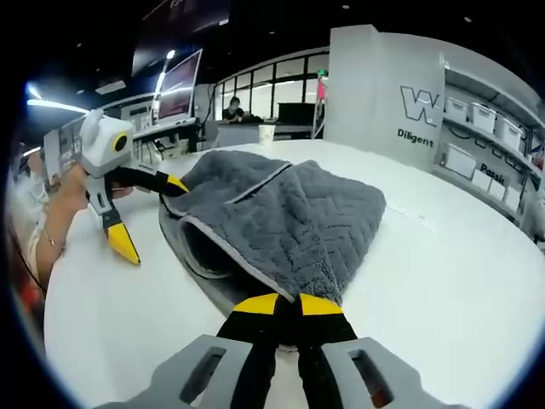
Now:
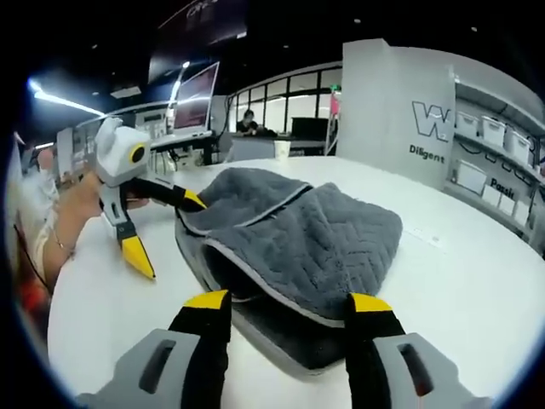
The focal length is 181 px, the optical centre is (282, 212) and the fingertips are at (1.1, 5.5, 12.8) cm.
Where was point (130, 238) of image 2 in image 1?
[115, 225]
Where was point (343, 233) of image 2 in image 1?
[322, 208]
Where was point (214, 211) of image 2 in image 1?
[196, 194]
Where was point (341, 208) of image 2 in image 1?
[321, 183]
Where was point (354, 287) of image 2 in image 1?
[332, 261]
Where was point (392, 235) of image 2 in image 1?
[375, 210]
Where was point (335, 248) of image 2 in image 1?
[311, 222]
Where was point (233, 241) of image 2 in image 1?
[212, 218]
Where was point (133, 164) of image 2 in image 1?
[116, 153]
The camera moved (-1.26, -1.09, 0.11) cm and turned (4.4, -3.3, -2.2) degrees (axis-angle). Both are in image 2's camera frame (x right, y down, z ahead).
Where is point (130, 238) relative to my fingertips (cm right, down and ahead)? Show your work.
In image 1: (115, 225)
Lens distortion: too large to triangulate
Depth by eye ≈ 13.8 cm
Right of the camera ≈ -15.8 cm
Down from the camera ≈ 2.6 cm
From the fingertips = (right, down, depth) − fingertips = (-15.8, 2.6, 13.8) − (1.1, 5.5, 12.8) = (-16.9, -2.9, 1.0) cm
Is that point where the fingertips would close? no
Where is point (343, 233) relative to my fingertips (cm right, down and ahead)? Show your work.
In image 1: (322, 208)
Lens distortion: too large to triangulate
Depth by eye ≈ 19.6 cm
Right of the camera ≈ 6.9 cm
Down from the camera ≈ 2.4 cm
From the fingertips = (right, down, depth) − fingertips = (6.9, 2.4, 19.6) − (1.1, 5.5, 12.8) = (5.8, -3.1, 6.8) cm
Is that point where the fingertips would close? no
